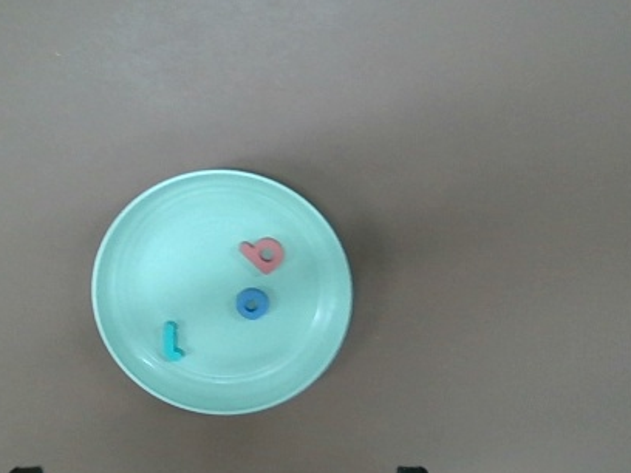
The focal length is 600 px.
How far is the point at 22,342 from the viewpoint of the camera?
0.472 meters

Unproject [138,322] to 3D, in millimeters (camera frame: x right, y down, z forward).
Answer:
(-142, 69, 467)

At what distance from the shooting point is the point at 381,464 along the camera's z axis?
530 millimetres

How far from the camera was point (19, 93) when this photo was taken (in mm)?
427

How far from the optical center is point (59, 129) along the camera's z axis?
0.436m

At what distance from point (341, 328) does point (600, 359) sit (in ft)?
0.756

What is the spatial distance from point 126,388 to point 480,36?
0.393 metres

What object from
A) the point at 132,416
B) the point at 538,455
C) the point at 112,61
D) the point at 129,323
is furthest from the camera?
the point at 538,455

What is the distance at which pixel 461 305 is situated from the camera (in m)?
0.501

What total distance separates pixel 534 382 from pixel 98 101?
42.3 cm

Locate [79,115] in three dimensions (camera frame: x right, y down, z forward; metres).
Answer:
(-0.176, -0.091, 0.435)

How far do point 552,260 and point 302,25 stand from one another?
0.271 meters

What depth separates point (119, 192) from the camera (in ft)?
1.481

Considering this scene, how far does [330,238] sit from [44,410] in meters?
0.285

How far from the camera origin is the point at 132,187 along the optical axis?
452 millimetres

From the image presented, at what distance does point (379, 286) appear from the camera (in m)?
0.490

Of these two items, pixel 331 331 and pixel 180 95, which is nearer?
pixel 180 95

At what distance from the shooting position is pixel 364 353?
1.651ft

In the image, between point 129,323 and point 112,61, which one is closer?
point 112,61

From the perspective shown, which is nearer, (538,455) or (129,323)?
(129,323)

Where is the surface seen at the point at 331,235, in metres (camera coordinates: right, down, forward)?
(0.011, 0.000, 0.448)

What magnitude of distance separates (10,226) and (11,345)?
10.2cm

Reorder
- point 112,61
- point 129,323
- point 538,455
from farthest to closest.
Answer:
point 538,455
point 129,323
point 112,61
